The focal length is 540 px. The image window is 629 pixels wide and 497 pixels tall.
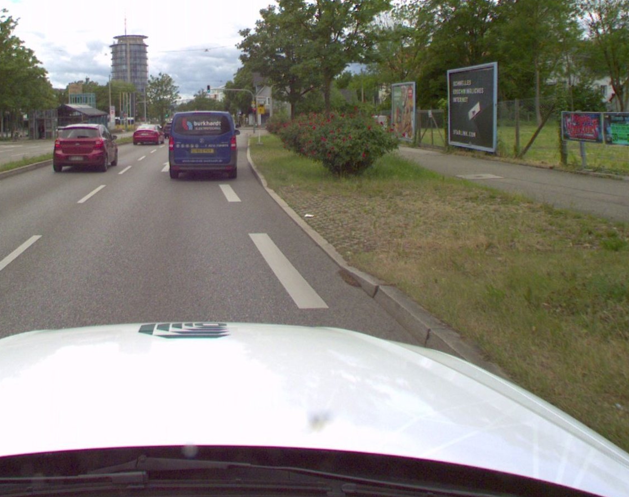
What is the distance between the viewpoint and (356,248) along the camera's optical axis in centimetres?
677

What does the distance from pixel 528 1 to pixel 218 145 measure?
126ft

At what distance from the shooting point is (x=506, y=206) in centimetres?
969

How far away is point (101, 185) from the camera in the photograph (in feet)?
41.5

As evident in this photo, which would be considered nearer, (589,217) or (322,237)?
(322,237)

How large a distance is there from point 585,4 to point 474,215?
180 feet

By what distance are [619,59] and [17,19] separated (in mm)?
56959

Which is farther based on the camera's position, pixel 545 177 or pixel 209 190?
pixel 545 177

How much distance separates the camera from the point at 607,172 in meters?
13.9

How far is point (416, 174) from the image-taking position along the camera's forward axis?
13.9m

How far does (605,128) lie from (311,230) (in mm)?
8923

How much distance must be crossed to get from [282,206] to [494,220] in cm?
333

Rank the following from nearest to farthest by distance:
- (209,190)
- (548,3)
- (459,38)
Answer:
(209,190)
(548,3)
(459,38)

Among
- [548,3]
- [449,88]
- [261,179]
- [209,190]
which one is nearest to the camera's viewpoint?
[209,190]

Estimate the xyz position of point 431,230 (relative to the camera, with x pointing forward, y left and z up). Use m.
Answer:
(7.55, -1.38, 0.28)

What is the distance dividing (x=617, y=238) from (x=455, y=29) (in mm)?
50524

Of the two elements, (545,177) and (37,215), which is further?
(545,177)

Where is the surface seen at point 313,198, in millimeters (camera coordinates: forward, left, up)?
(10866, 84, 959)

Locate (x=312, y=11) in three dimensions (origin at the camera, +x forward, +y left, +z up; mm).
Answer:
(14720, -12, 6483)

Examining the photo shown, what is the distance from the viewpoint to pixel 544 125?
16.1 metres

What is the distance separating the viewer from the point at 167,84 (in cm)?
6117

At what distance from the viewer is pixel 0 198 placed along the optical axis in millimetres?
9939

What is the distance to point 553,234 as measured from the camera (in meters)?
7.41
